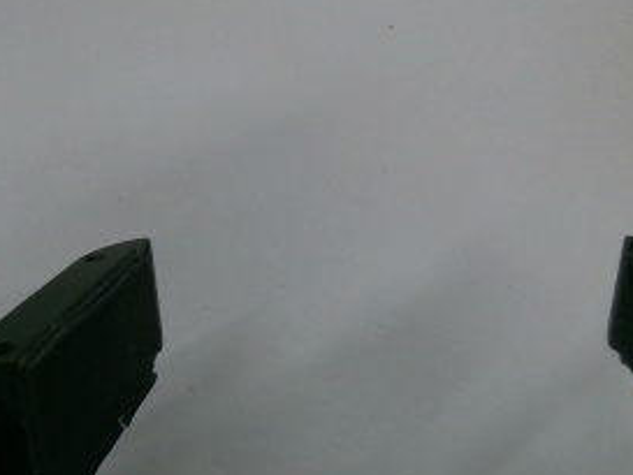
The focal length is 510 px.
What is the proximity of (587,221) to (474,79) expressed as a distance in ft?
0.21

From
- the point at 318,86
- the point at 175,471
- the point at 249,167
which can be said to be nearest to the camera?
the point at 175,471

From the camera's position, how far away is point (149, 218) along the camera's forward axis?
0.460 feet

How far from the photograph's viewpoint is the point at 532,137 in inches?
6.50

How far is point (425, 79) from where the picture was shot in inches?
6.96

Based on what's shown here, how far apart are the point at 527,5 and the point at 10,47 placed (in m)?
0.20

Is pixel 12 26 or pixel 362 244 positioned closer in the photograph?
pixel 362 244

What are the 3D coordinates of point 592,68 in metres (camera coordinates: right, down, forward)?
(0.105, -0.064, 0.186)

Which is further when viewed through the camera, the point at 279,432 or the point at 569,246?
the point at 569,246

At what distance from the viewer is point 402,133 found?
162 mm

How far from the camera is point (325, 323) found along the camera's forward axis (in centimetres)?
12.7

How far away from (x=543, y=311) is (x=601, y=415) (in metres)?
0.03

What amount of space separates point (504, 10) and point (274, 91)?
0.11 m

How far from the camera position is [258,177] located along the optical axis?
150 mm

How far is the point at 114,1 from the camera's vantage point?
0.19 m

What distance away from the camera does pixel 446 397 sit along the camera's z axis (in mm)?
119

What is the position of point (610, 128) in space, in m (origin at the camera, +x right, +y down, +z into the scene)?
(0.102, -0.038, 0.170)

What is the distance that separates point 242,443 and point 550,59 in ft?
0.57

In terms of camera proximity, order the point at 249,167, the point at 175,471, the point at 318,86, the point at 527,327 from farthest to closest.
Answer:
1. the point at 318,86
2. the point at 249,167
3. the point at 527,327
4. the point at 175,471

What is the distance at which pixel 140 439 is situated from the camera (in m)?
0.11

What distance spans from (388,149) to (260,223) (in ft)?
0.16

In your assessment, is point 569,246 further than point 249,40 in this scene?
No

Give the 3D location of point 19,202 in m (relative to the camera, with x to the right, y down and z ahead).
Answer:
(-0.082, -0.010, 0.140)
